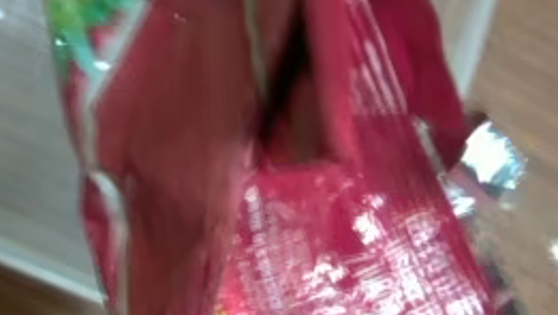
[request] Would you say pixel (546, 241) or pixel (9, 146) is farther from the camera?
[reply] Pixel (546, 241).
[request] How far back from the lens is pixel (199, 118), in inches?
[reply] Close to 3.3 inches.
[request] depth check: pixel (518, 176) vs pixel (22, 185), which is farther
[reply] It's pixel (518, 176).
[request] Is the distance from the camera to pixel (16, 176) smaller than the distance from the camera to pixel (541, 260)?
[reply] Yes.
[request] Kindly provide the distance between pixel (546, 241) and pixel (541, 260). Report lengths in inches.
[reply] Best guess: 0.4 inches.
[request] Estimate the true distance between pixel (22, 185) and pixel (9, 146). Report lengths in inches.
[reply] My estimate is 0.7 inches.
